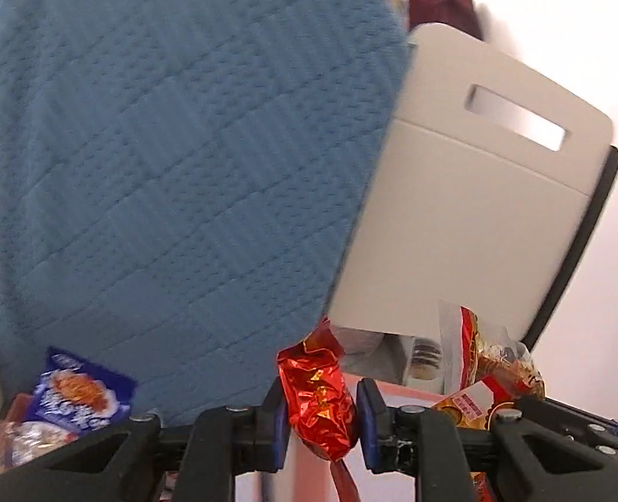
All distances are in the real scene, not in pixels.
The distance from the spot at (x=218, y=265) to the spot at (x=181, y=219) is 5.8 centimeters.
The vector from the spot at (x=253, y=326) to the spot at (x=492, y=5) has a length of 126.9 centimeters.
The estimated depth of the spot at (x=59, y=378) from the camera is 45.5 centimeters.
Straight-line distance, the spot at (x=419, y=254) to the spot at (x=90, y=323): 37.2 centimeters.
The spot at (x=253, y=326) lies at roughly 45.5 centimeters from the camera.
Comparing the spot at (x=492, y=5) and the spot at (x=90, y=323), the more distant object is the spot at (x=492, y=5).
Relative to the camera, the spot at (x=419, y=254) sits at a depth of 48.5 centimeters.
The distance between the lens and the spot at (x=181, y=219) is 39.3 centimeters.
